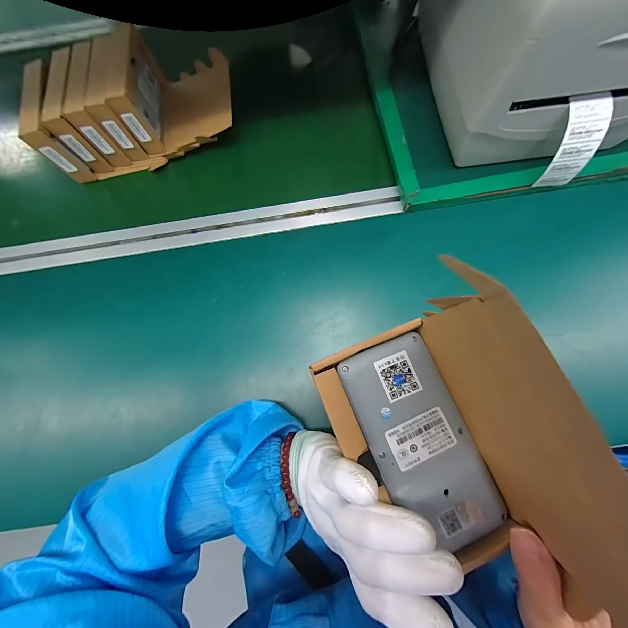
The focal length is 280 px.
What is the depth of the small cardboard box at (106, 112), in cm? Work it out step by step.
Opposite edges: (92, 40), (133, 161)
Physical size ~ 16.9 cm
Size in the image = sqrt((133 - 92)**2 + (161 - 40)**2) = 128 px
Depth = focal length * physical size / size in the image = 280 * 16.9 / 128 = 37.0 cm
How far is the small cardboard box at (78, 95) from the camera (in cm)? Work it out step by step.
Opposite edges: (73, 45), (115, 167)
Physical size ~ 17.1 cm
Size in the image = sqrt((115 - 73)**2 + (167 - 45)**2) = 129 px
Depth = focal length * physical size / size in the image = 280 * 17.1 / 129 = 37.1 cm
